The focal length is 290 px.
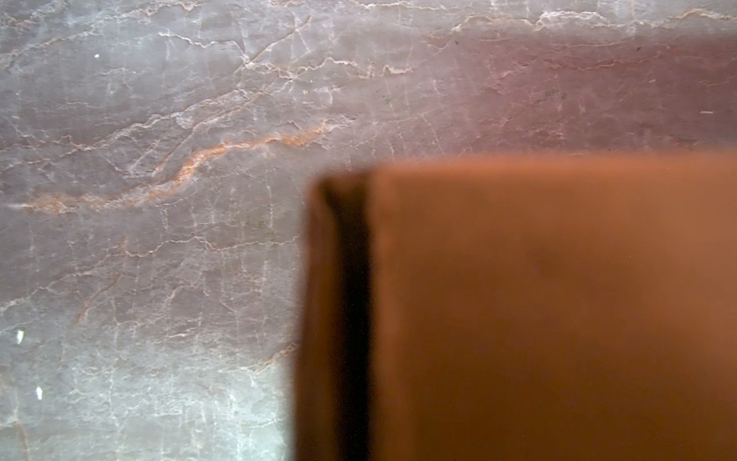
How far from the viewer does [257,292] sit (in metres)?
0.15

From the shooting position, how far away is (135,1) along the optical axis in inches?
7.19

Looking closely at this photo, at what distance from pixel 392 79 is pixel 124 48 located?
0.16m

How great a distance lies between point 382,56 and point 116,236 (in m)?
0.17

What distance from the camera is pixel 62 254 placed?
6.30 inches

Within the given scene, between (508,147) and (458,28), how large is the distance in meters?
0.07

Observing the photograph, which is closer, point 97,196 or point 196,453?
point 196,453

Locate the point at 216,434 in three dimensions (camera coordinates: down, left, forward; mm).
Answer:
(92, 73, 141)

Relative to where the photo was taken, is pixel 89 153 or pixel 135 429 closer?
pixel 135 429

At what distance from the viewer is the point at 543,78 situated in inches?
6.26

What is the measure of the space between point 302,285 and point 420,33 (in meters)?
0.15

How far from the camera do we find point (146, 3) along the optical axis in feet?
0.60

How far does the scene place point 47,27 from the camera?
0.601 feet

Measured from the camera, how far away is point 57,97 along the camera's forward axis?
17.5cm

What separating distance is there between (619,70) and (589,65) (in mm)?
16

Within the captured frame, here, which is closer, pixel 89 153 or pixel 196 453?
pixel 196 453

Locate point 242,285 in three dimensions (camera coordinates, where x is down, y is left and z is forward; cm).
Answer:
(2.6, 6.5, 15.2)

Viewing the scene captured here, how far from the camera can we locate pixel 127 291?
0.508ft

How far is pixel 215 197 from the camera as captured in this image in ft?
0.53

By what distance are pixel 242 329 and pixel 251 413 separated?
0.122 ft

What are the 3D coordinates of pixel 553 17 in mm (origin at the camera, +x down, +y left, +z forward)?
(-117, -109, 165)
